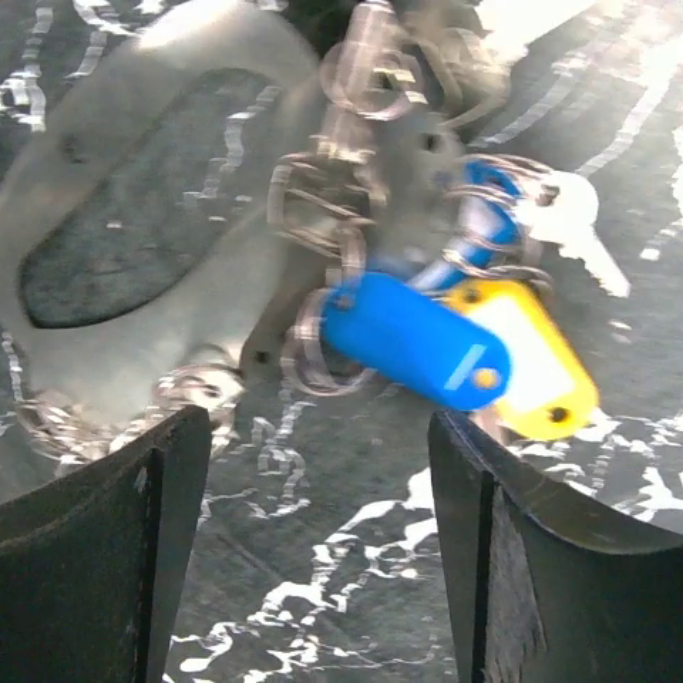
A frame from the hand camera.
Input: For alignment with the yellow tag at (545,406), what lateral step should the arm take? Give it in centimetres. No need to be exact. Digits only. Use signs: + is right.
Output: 6
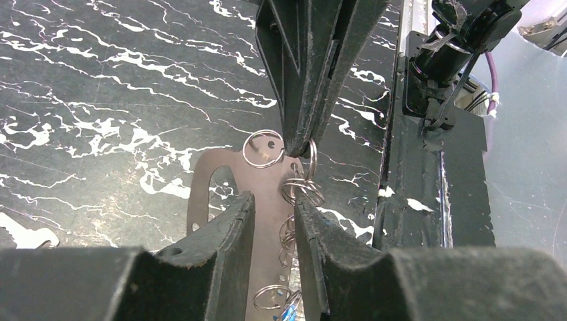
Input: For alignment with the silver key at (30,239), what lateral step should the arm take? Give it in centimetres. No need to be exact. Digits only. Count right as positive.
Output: -18
